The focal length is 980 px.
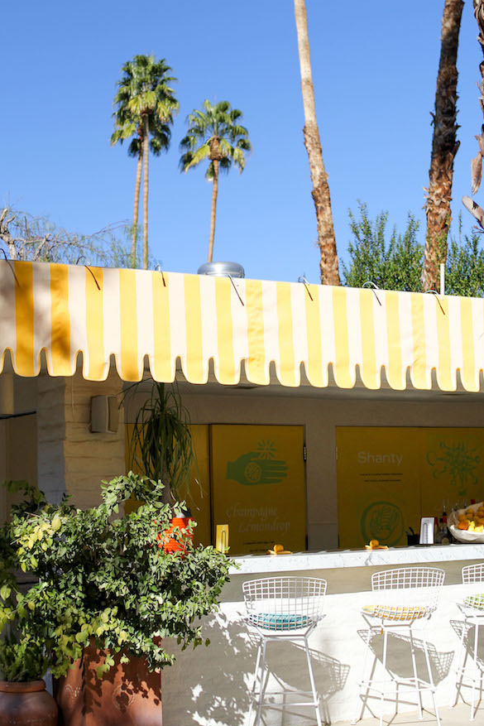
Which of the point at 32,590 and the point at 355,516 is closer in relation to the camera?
the point at 32,590

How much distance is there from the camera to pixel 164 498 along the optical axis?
722cm

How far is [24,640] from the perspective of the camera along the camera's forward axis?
19.2ft

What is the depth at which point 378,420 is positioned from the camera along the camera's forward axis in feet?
34.9

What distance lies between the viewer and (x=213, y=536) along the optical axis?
963 centimetres

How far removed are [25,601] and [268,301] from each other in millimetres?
2428

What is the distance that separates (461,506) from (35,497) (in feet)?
20.1

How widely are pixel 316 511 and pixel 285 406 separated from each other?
1150 mm

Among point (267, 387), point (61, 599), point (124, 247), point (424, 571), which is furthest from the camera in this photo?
point (124, 247)

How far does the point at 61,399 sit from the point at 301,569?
2060 millimetres

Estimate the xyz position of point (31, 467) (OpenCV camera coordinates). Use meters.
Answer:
(-1.89, 0.94, 8.82)

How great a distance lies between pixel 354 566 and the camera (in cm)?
729

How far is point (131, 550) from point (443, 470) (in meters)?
5.86

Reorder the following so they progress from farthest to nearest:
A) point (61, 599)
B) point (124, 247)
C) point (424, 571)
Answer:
point (124, 247), point (424, 571), point (61, 599)

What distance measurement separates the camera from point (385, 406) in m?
10.7

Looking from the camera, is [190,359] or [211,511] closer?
[190,359]

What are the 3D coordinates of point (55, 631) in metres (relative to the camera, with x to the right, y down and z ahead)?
(-1.07, 1.54, 5.67)

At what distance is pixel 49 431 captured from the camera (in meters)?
6.88

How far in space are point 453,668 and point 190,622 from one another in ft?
8.40

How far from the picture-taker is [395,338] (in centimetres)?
690

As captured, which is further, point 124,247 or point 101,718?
point 124,247

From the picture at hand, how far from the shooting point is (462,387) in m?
8.94

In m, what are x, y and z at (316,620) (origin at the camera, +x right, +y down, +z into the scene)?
(0.50, 1.71, 6.55)
